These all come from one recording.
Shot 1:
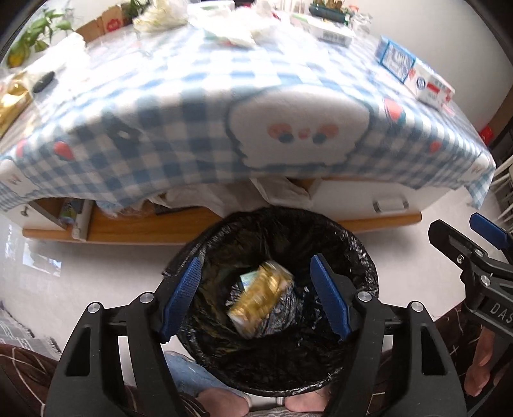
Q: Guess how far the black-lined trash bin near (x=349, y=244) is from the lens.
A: 0.275 m
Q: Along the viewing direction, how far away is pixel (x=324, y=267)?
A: 0.101 m
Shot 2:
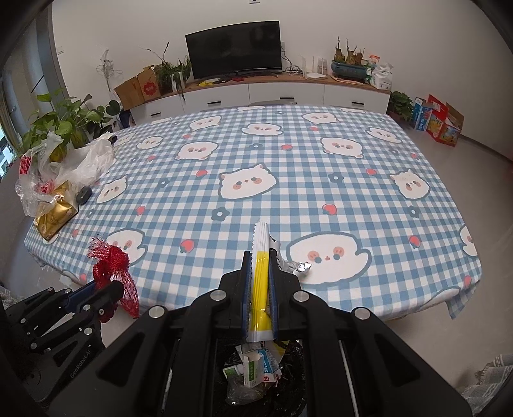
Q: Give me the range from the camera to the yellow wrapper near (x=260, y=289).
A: 0.092 m
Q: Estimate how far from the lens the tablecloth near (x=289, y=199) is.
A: 0.318 m
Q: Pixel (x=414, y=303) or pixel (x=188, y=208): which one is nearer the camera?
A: pixel (x=414, y=303)
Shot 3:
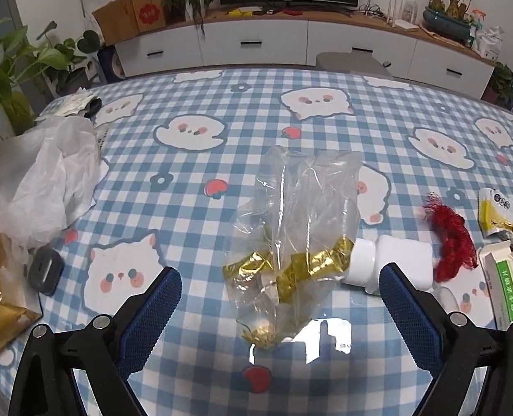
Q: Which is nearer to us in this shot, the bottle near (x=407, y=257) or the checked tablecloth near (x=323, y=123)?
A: the bottle
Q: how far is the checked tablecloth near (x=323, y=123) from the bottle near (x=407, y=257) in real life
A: 0.206 m
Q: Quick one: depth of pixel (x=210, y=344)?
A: 0.178 m
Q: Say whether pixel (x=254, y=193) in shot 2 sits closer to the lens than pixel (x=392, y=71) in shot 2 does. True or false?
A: true
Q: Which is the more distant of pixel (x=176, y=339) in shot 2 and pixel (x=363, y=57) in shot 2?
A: pixel (x=363, y=57) in shot 2
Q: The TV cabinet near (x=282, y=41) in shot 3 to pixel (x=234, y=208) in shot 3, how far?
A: 1.178 m
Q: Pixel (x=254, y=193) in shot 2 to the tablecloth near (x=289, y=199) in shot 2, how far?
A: 0.059 m
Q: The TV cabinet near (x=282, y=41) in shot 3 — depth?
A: 1.067 m
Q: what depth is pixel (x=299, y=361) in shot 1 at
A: 0.247 m
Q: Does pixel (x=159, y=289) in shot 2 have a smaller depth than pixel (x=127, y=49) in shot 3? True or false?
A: true
